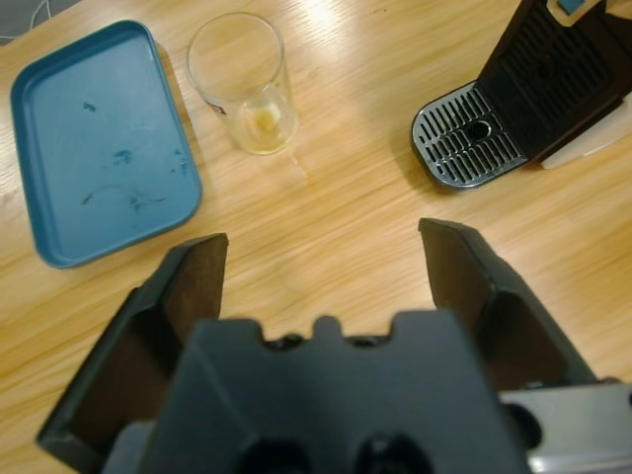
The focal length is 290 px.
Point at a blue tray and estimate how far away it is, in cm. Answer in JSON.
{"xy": [111, 178], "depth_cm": 28.5}
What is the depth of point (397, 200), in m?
0.265
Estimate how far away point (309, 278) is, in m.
0.261
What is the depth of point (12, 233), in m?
0.286
